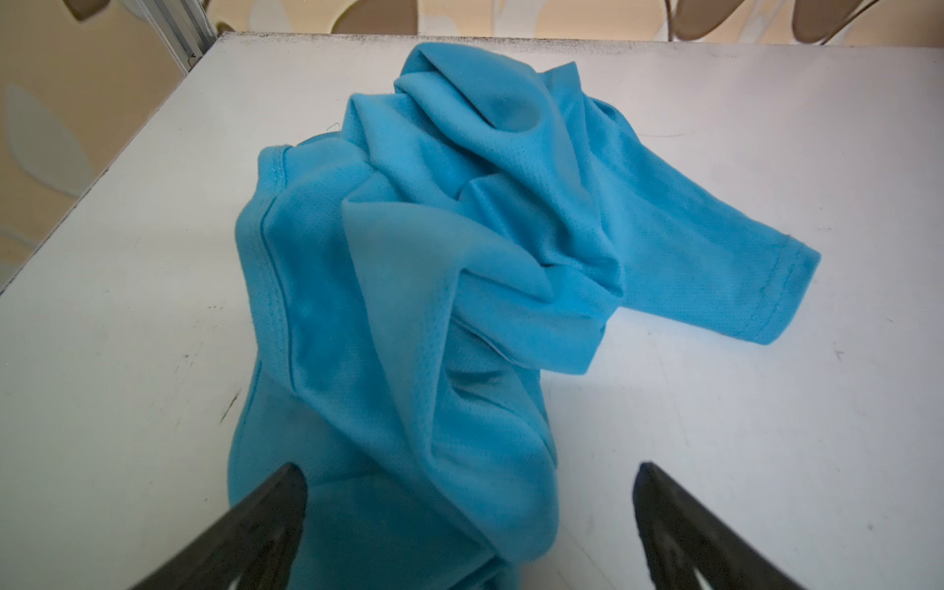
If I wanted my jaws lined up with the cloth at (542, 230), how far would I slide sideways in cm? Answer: Right by 2.8 centimeters.
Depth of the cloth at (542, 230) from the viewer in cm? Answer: 12.3 centimeters.
